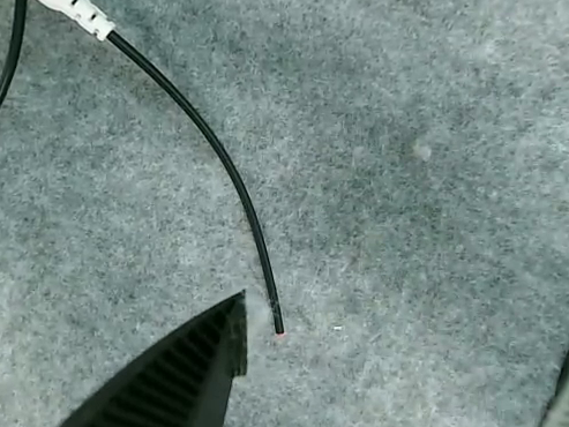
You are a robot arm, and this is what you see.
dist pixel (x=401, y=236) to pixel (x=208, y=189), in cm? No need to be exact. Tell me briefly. ~7 centimeters
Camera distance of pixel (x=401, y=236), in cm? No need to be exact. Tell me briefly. Maybe 19 centimeters.
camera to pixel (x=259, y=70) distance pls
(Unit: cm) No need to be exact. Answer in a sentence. It's about 19 centimeters away.
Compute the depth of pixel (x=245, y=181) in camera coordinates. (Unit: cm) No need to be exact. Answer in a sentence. Its depth is about 19 centimeters.
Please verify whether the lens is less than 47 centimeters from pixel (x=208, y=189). Yes
